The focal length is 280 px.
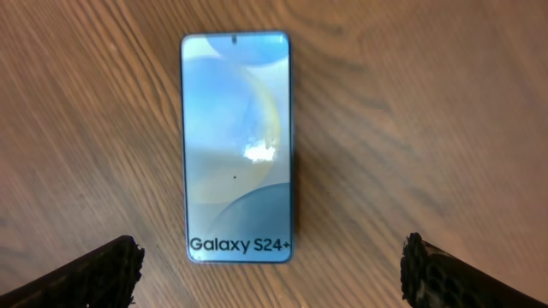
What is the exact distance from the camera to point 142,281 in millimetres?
207

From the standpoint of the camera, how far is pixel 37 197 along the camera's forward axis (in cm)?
20.4

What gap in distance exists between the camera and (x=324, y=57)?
0.191m

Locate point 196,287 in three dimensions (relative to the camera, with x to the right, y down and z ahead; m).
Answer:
(-0.059, 0.099, 0.207)

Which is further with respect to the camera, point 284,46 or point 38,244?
point 38,244

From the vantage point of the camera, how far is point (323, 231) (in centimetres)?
20.0

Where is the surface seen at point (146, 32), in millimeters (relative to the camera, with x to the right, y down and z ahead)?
(-90, -85, 193)

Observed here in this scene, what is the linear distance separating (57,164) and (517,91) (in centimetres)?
33.1

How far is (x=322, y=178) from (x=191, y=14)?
14.6cm

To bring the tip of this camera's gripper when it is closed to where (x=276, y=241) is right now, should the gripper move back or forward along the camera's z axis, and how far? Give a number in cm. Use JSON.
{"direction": "forward", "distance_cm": 9.7}

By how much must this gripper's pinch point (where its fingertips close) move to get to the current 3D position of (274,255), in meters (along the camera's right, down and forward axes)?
(0.001, 0.036, 0.098)

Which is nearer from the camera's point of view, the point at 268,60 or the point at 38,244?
the point at 268,60

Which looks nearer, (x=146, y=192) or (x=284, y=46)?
(x=284, y=46)

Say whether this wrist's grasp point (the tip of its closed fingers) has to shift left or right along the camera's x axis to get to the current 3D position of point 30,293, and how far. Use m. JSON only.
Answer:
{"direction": "left", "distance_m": 0.051}

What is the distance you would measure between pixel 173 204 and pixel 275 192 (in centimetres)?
7.6

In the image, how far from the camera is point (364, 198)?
0.198m

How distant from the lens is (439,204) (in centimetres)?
19.7

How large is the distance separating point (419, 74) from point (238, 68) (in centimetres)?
12.4

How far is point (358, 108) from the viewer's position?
0.193 m

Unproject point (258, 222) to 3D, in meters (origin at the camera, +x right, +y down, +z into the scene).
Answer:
(-0.012, 0.047, 0.192)

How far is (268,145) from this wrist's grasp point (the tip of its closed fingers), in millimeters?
101

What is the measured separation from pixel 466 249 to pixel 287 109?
16.3cm

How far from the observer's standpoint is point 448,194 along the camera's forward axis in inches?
7.72

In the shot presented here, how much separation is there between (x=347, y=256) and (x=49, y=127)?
0.773ft

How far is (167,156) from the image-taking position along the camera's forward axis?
0.200m
